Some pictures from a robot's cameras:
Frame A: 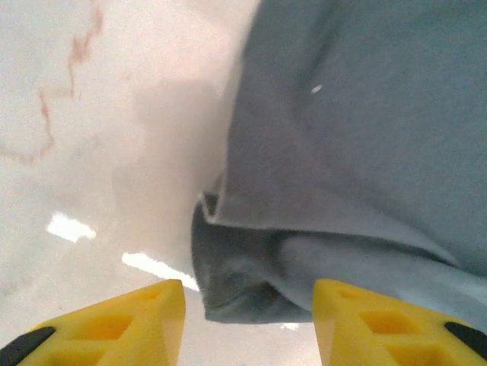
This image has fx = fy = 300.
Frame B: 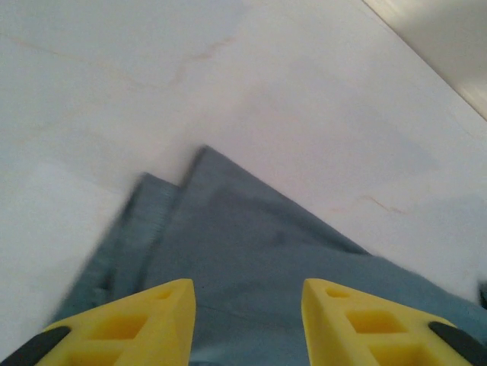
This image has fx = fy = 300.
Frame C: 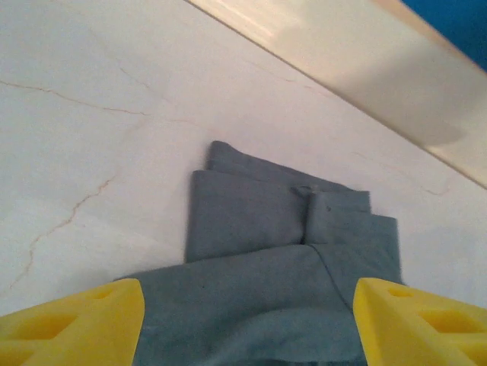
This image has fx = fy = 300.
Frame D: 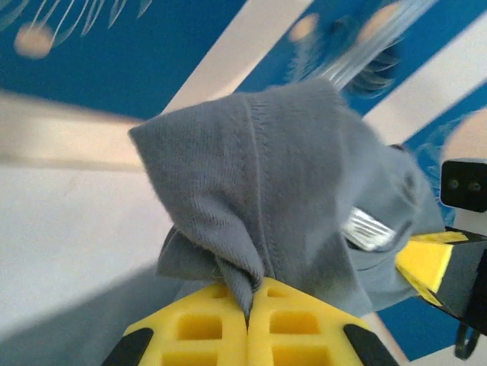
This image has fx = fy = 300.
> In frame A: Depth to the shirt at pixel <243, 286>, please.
approx. 0.127 metres
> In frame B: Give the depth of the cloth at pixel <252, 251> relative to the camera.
approx. 0.234 metres
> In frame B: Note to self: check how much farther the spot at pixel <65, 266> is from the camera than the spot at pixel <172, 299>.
approx. 0.096 metres
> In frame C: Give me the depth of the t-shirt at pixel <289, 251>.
approx. 0.278 metres
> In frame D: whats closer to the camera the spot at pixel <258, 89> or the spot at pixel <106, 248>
the spot at pixel <106, 248>
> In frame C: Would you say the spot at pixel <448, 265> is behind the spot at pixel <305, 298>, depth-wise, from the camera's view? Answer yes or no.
yes
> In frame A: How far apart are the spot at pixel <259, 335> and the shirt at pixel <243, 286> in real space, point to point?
approx. 0.036 metres
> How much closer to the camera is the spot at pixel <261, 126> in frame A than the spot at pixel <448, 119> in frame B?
0.334 metres
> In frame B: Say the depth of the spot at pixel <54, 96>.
approx. 0.194 metres
